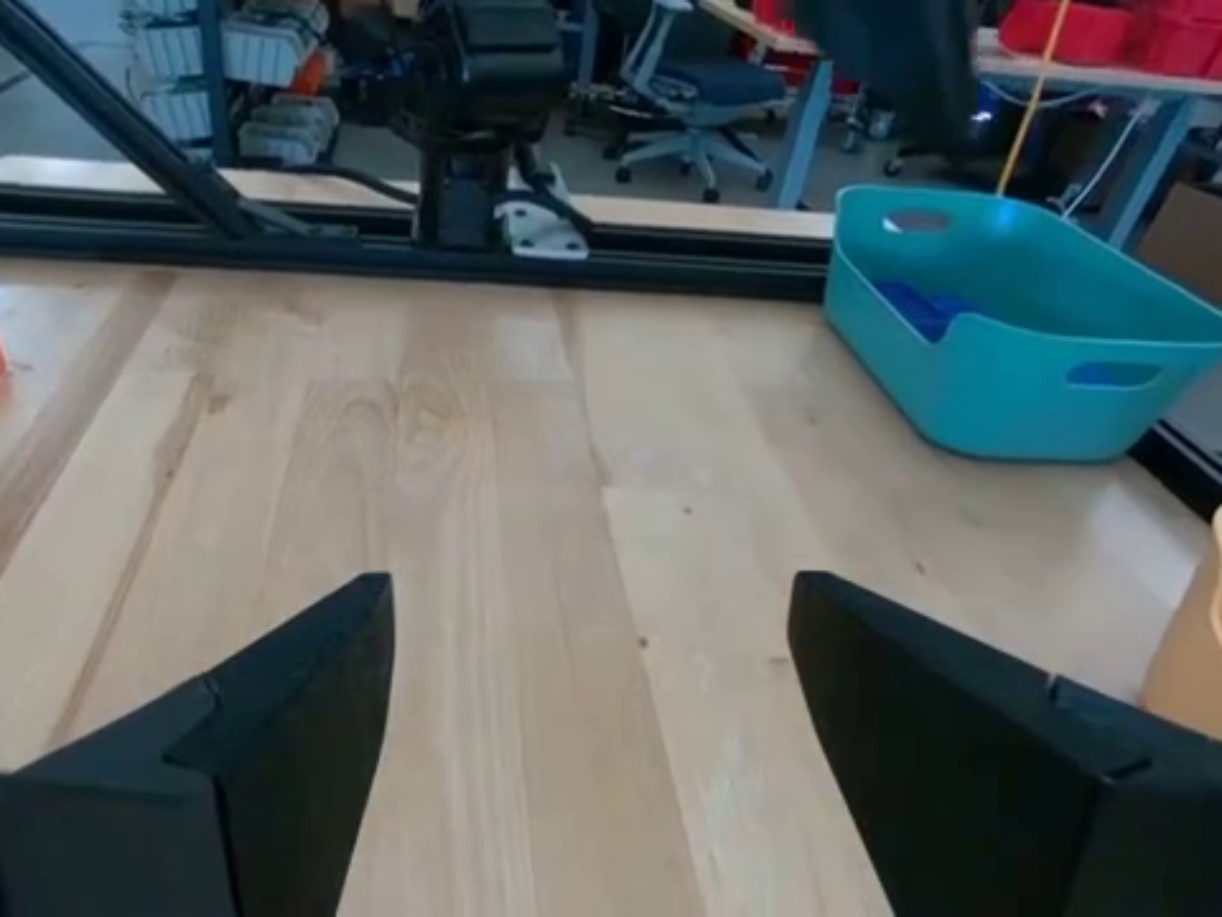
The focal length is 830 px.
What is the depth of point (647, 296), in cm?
53.4
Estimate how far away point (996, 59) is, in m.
2.00
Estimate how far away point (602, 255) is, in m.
0.53
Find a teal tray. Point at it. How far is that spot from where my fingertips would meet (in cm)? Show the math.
Where the fingertips would meet: pixel (594, 601), depth ≈ 10.9 cm
Teal tray: pixel (1045, 383), depth ≈ 37.7 cm
Ahead = object depth - fingertip depth = 37.7 - 10.9 = 26.8 cm
Right of the fingertips ≈ 23.4 cm
Down from the fingertips ≈ -5.4 cm
Straight-line distance = √(ahead² + right² + down²) = √(26.8² + 23.4² + (-5.4)²) = 36.0 cm
